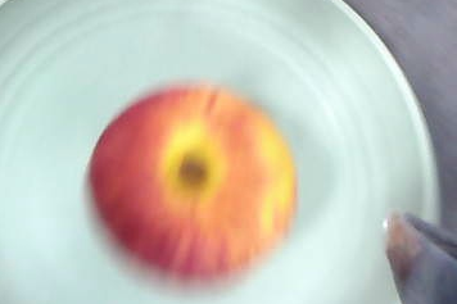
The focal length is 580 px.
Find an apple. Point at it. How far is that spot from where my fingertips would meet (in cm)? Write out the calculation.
Where the fingertips would meet: pixel (189, 225), depth ≈ 13.4 cm
Apple: pixel (193, 173), depth ≈ 17.1 cm
Ahead = object depth - fingertip depth = 17.1 - 13.4 = 3.7 cm
Right of the fingertips ≈ 0.1 cm
Down from the fingertips ≈ -0.8 cm
Total distance = √(ahead² + right² + down²) = √(3.7² + 0.1² + (-0.8)²) = 3.8 cm
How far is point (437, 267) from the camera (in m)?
0.09
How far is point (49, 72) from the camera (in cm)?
25.4
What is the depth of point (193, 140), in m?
0.17
